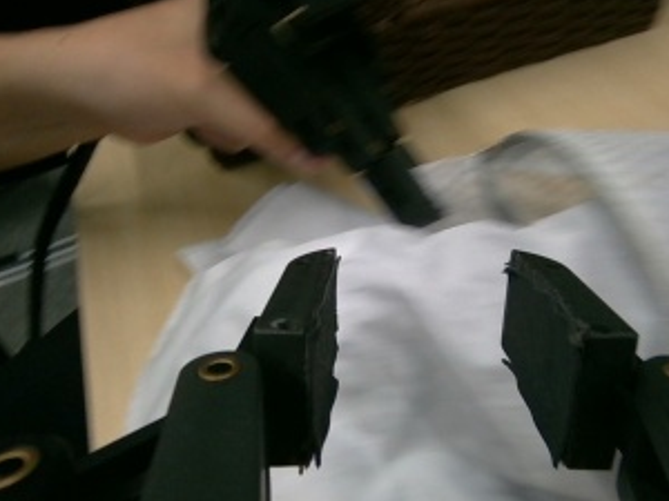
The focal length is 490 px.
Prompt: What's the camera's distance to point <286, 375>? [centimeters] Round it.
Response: It's roughly 7 centimeters from the lens.

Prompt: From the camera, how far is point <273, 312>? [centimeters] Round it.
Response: Approximately 8 centimeters.

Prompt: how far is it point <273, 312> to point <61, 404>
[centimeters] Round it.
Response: Estimated: 31 centimeters.

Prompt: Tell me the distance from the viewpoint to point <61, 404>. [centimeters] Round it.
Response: About 32 centimeters.

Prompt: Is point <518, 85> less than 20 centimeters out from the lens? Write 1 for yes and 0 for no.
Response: 0

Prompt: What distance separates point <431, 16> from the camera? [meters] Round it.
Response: The depth is 0.32 meters.

